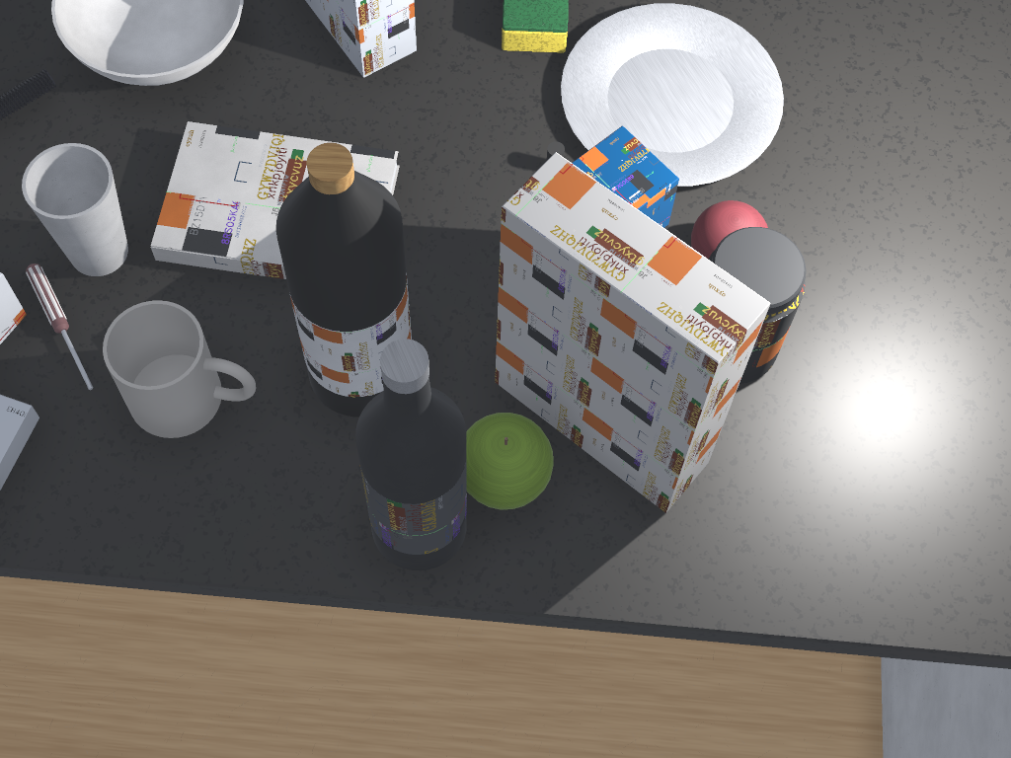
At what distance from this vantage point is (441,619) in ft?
6.363

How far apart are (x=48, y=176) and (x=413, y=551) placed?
0.434 meters

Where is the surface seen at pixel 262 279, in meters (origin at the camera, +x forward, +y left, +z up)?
(1.276, 0.210, 0.086)

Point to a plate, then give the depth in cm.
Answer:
[675,89], 136.6 cm

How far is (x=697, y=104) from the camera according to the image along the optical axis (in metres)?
1.360

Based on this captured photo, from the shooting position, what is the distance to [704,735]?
6.175 feet

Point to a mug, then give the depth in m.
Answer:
(161, 358), 1.237 m

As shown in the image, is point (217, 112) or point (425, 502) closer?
point (425, 502)

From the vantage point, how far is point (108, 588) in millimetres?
1947

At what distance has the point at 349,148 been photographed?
1.307m

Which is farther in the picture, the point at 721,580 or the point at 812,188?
the point at 812,188

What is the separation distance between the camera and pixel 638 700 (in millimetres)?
1900

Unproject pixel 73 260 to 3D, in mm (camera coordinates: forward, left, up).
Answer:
(1248, 365, 100)

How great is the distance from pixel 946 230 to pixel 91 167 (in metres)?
0.739

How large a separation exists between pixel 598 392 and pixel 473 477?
0.121m

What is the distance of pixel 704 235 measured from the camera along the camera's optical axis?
4.076 ft

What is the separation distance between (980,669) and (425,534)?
720 millimetres

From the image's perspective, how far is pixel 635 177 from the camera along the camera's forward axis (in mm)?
1128

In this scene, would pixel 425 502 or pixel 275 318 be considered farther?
pixel 275 318
